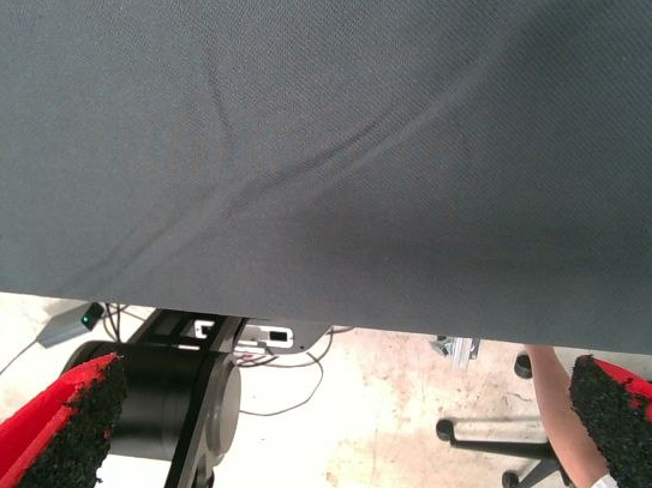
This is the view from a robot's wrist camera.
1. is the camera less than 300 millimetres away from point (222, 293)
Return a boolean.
true
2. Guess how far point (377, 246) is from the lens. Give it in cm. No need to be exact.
~17 centimetres
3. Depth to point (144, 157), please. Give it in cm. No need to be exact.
~16 centimetres
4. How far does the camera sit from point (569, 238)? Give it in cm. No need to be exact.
~17 centimetres
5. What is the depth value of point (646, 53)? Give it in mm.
~133 millimetres
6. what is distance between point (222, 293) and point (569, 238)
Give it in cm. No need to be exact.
~13 centimetres
